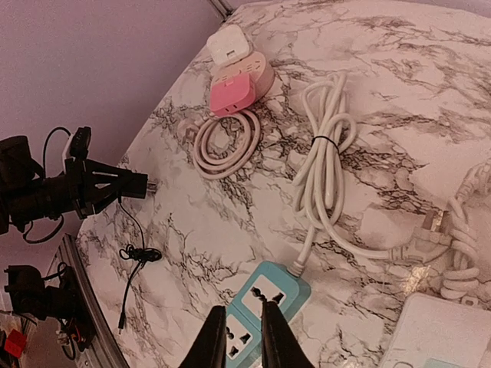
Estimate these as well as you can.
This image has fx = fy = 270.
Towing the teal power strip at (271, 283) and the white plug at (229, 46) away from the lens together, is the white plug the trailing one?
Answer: no
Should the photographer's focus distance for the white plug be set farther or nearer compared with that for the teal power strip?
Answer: farther
